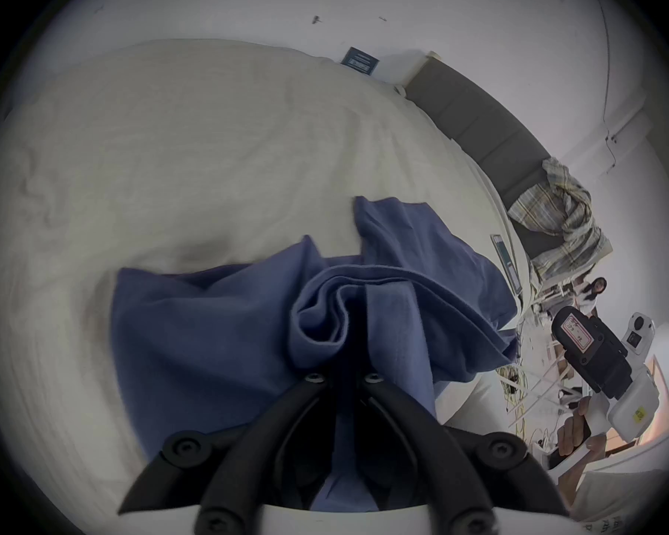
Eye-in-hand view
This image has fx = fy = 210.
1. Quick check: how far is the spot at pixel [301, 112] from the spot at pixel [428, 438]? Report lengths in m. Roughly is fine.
0.36 m
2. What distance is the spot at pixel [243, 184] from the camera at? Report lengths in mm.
166 mm
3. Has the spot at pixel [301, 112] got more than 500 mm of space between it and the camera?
no
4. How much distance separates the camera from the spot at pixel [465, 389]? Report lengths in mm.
214 mm
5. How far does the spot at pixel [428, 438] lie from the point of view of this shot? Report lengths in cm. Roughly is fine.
5 cm
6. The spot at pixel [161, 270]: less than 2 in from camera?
no
